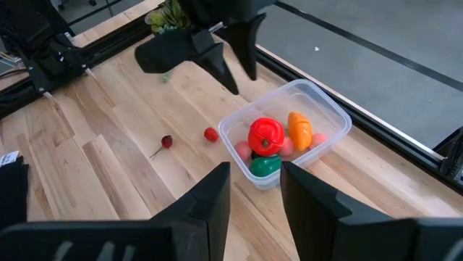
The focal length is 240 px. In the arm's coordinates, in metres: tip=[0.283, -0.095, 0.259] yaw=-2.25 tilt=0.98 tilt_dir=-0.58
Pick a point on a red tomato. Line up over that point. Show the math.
Red tomato: at (265, 137)
Where the gripper would land: (271, 255)
Offset right in the image ~ 0.004 m
Offset up in the image ~ 0.149 m
Image right, in the arm's axes = (cos(yaw), sin(yaw)) = (cos(-2.25), sin(-2.25)) = (-0.628, -0.778)
Image up, in the arm's axes = (-sin(yaw), cos(yaw)) = (0.778, -0.628)
Move = offset right * image right + offset up * image up = 0.004 * (-0.628, -0.778) + 0.149 * (0.778, -0.628) = (0.113, -0.097) m
New position = tip + move = (0.283, -0.095) + (0.113, -0.097) = (0.396, -0.192) m
Distance to move = sqrt(0.113**2 + (-0.097)**2) = 0.149 m
Lined up to begin with (within 0.02 m)? 0.149 >= 0.02, so no
